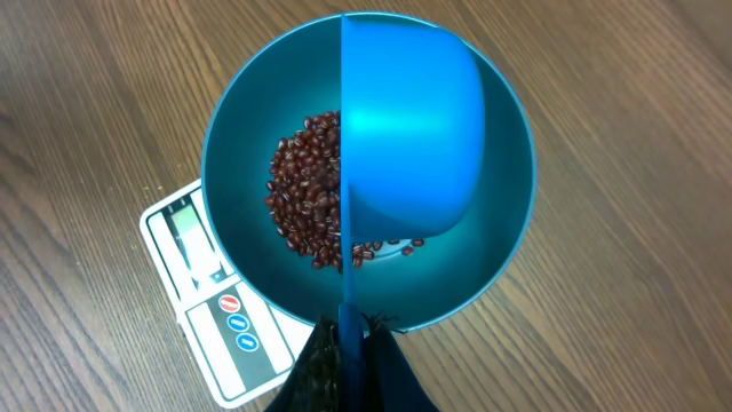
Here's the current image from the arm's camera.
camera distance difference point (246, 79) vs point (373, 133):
93 mm.
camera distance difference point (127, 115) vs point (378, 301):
83 mm.
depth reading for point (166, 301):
272 mm.
